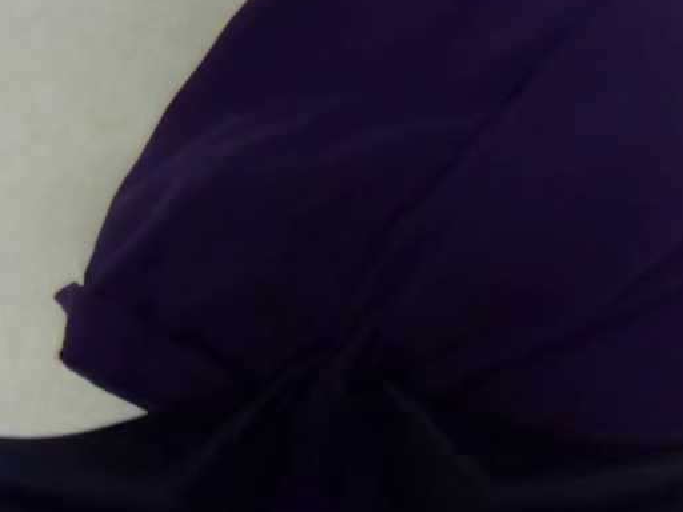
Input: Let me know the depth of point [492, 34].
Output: Around 123 millimeters
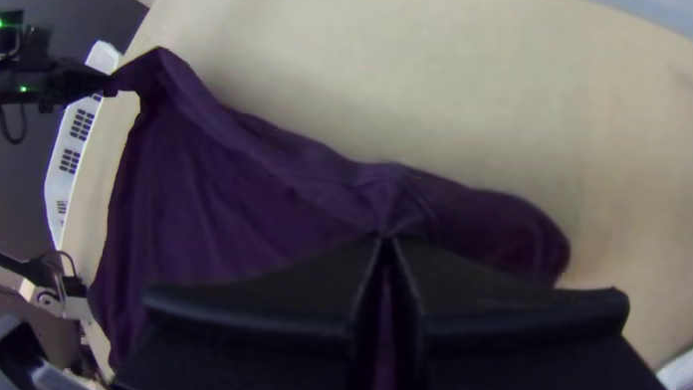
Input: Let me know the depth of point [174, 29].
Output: Around 481 millimeters
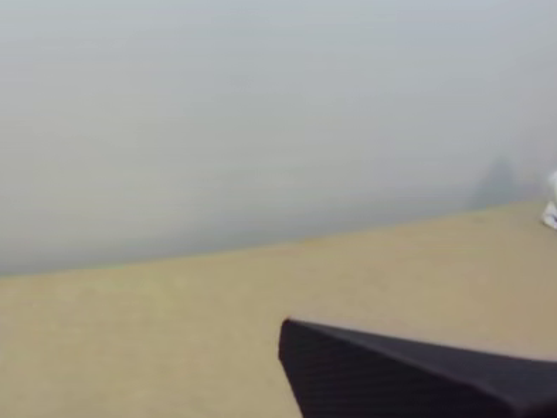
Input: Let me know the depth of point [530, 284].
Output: Around 500 millimeters
